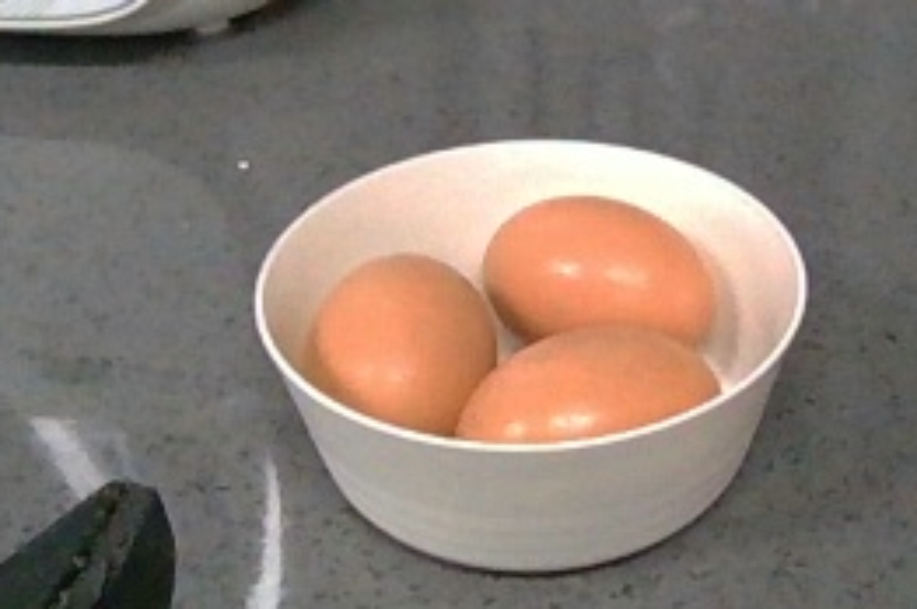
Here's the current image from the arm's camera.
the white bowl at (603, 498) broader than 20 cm No.
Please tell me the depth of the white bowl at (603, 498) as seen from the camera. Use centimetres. 27 cm.
